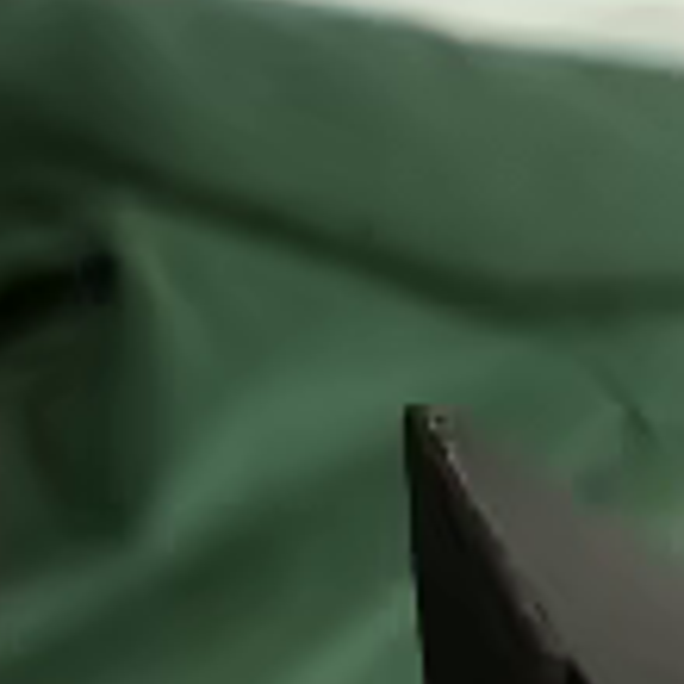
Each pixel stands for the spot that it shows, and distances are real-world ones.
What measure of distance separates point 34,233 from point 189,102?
0.03m

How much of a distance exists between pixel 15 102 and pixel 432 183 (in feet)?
0.31

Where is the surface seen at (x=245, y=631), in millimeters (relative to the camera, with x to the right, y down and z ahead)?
(-18, 55, 288)

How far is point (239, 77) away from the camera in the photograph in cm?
23.1

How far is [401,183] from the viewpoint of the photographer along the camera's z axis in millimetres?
269

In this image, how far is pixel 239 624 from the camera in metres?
0.29

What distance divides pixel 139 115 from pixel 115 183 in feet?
0.04

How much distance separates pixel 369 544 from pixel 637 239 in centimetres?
9.1

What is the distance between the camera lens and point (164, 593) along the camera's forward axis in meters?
0.27

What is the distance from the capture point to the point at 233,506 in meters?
0.27

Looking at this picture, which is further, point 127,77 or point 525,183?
point 525,183

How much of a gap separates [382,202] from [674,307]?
115 mm

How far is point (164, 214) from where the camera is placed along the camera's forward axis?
0.23 metres

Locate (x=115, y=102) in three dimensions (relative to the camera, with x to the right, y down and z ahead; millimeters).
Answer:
(-33, -35, 216)

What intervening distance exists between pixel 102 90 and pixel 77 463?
0.06 meters

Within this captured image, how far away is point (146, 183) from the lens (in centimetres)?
22.7

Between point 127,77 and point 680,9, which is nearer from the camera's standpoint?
point 127,77

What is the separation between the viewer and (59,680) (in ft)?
0.85

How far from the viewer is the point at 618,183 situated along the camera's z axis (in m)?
0.32

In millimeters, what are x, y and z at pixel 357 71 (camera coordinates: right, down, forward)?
(3, -45, 249)
